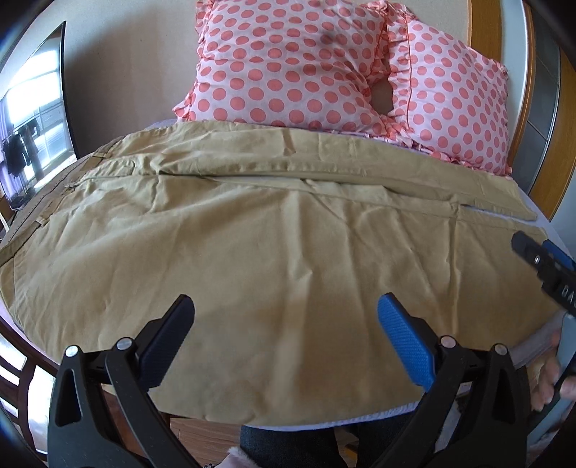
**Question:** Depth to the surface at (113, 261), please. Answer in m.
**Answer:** 0.132 m

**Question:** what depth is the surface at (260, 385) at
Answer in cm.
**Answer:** 9.4 cm

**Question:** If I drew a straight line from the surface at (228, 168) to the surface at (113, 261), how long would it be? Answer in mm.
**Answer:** 149 mm

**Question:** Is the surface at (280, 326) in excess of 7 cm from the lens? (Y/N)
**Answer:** Y

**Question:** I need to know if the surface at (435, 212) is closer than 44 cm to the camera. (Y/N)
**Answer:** Y

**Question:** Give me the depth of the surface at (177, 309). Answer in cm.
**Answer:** 9.0 cm

